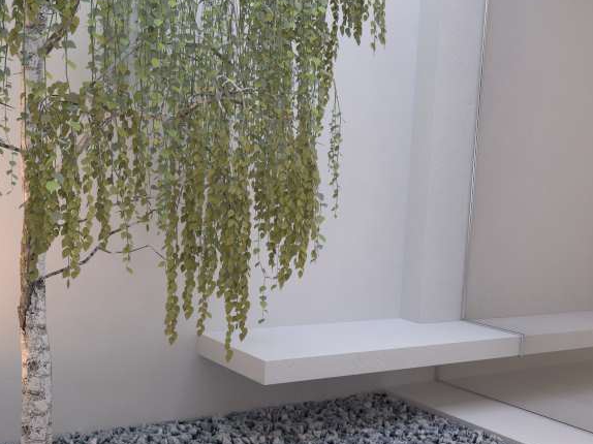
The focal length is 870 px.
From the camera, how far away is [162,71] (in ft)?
10.4

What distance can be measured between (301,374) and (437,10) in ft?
6.70

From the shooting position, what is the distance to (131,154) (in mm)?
4015

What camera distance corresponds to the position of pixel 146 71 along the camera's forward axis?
2.48 meters

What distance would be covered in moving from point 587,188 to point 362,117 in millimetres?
1241

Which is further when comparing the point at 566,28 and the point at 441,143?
the point at 441,143

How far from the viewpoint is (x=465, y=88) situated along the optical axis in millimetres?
4637

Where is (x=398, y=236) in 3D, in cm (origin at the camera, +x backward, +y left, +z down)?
(-473, -55, 8)

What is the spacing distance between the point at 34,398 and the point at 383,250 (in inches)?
79.8

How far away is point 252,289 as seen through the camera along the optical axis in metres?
4.34

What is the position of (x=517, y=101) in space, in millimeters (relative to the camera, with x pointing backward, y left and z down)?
(-4415, -1108, -622)

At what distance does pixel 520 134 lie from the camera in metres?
4.39

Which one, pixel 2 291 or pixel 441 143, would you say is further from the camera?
pixel 441 143

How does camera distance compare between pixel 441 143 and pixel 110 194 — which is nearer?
pixel 110 194

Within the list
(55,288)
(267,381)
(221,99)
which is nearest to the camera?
(221,99)

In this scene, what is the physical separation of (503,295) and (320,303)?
957 millimetres

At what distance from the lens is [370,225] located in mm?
4640

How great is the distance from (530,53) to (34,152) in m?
2.63

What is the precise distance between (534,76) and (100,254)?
7.25 feet

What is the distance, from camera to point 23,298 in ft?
10.8

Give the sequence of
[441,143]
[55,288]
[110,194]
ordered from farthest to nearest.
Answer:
[441,143], [55,288], [110,194]

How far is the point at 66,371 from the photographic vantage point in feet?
12.9

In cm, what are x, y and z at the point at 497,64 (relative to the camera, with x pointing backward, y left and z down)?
(-456, -103, -83)
